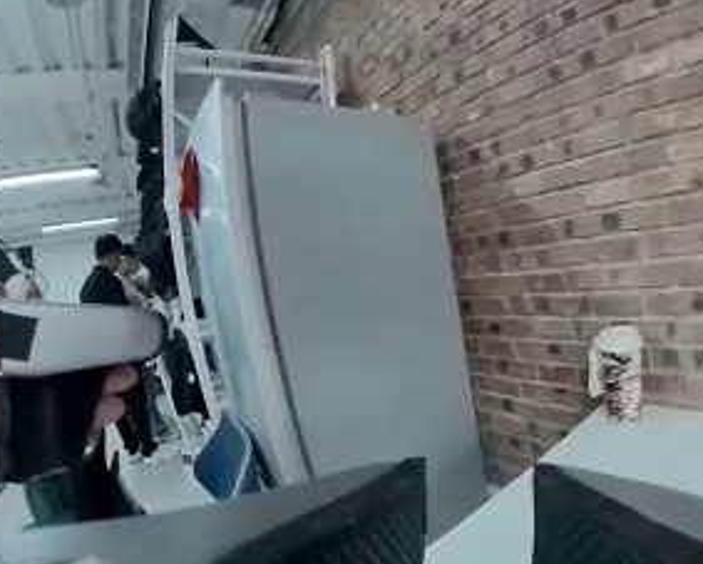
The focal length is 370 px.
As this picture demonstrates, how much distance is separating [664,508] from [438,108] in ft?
3.548

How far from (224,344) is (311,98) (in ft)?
3.326

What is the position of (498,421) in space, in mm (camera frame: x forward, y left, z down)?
(979, -400, 405)

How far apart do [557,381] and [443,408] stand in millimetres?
296

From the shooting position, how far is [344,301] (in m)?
0.792

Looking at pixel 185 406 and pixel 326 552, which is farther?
pixel 185 406

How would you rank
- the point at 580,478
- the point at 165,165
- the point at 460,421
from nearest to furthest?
the point at 580,478 → the point at 460,421 → the point at 165,165

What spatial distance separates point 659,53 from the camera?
45.3 centimetres

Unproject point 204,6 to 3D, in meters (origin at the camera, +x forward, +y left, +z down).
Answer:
(1.646, 0.789, -1.295)

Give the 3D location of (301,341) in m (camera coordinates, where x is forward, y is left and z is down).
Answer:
(0.744, 0.097, 0.113)

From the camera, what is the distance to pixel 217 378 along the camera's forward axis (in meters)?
1.133

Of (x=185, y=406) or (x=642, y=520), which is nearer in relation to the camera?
(x=642, y=520)

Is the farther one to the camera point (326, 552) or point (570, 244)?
point (570, 244)

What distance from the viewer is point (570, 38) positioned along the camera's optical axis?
603 mm

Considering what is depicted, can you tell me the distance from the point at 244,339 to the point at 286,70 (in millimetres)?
1065

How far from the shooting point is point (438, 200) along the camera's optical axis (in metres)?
0.925

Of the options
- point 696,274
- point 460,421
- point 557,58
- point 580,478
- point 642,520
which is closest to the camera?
point 642,520

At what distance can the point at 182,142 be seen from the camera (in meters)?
1.165

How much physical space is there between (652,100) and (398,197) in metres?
0.576

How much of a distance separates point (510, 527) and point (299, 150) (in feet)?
2.446

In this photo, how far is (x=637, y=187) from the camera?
544 millimetres

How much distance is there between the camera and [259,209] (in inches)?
28.12

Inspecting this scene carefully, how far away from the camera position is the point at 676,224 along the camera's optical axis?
488 millimetres
